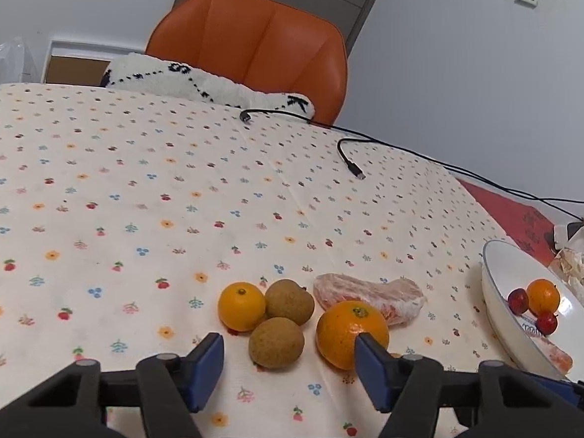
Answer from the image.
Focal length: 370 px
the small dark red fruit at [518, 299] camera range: 30.7 cm
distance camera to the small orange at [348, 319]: 18.5 cm
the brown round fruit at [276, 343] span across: 2.8 cm
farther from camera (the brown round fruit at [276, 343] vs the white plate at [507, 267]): the white plate
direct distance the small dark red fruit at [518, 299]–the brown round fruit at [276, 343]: 26.4 cm
